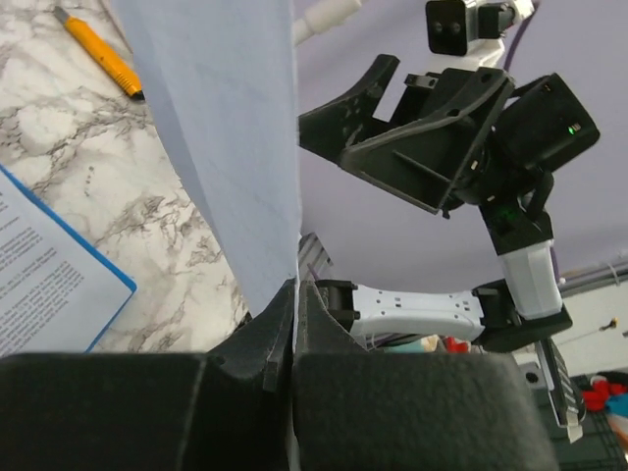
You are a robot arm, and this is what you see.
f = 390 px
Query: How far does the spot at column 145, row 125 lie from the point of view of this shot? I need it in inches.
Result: Estimated at 22 in.
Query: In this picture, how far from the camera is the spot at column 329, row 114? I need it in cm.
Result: 30 cm or so.
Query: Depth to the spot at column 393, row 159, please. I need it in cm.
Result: The camera is 24 cm from the spot at column 393, row 159.
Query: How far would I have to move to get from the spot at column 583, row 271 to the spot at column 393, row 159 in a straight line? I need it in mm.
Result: Somewhere around 686 mm.
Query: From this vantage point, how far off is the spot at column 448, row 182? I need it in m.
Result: 0.26 m from the camera.
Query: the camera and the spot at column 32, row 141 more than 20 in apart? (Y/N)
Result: N.
